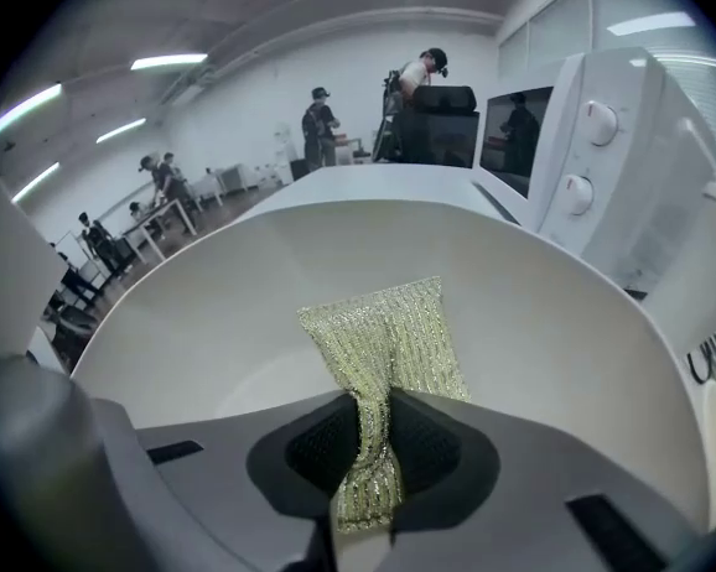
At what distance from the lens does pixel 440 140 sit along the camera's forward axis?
0.82 meters

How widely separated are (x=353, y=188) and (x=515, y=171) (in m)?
0.36

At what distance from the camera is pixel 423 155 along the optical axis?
2.993 ft

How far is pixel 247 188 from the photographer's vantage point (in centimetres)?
400.4

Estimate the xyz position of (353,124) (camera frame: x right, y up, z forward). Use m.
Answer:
(-0.135, 2.663, 2.604)

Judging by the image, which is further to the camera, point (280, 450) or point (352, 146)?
point (352, 146)

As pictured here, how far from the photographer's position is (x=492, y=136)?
286 millimetres

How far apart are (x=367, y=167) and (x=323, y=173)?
6.45 inches

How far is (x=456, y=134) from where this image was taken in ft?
2.52

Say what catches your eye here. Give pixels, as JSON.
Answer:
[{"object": "cream pan", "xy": [212, 311]}, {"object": "gold mesh scrubber", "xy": [384, 338]}]

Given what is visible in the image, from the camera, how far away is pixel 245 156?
3.44 metres

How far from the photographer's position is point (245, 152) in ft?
11.09

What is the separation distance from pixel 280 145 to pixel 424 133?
355.2cm

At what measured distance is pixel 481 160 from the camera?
35.3 cm

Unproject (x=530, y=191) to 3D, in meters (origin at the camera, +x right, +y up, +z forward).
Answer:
(0.224, 0.132, 0.176)

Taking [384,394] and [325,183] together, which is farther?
[325,183]

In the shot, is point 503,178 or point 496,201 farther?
point 496,201

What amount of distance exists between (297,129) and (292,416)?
4209mm
